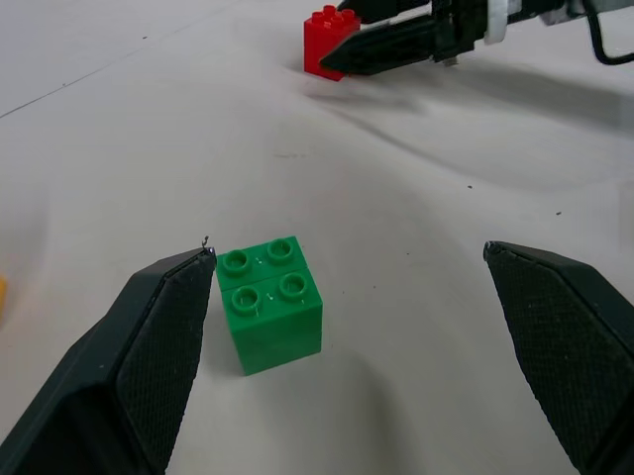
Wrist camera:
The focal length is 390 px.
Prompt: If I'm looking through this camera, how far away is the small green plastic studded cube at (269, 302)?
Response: The small green plastic studded cube at (269, 302) sits about 0.131 metres away.

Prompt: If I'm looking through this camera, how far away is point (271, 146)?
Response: Point (271, 146) sits about 0.248 metres away.

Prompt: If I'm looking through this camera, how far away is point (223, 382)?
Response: Point (223, 382) sits about 0.149 metres away.

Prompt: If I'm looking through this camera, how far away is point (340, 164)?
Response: Point (340, 164) sits about 0.236 metres away.

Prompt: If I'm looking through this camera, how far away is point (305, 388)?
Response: Point (305, 388) sits about 0.148 metres away.

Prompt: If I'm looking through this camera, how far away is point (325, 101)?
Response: Point (325, 101) sits about 0.283 metres away.

